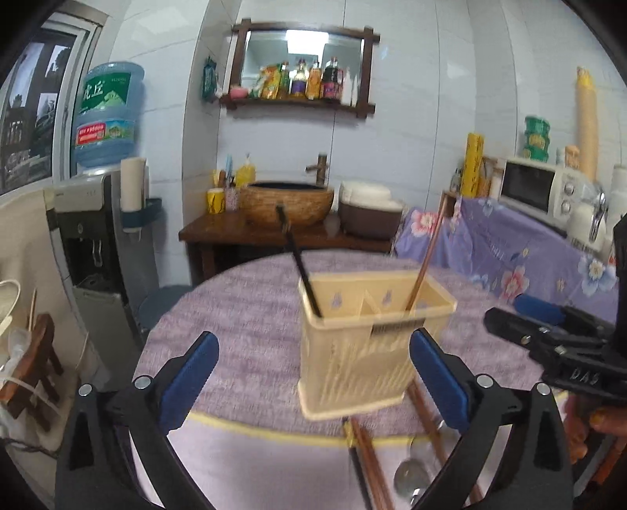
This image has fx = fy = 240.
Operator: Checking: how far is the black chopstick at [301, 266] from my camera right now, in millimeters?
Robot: roughly 209mm
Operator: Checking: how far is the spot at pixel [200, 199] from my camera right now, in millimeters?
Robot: roughly 964mm
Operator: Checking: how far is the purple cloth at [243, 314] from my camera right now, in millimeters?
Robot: roughly 403mm
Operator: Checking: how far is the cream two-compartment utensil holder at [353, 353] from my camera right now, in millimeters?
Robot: roughly 189mm
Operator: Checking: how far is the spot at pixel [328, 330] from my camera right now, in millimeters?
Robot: roughly 171mm
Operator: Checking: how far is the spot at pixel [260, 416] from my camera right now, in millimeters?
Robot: roughly 232mm
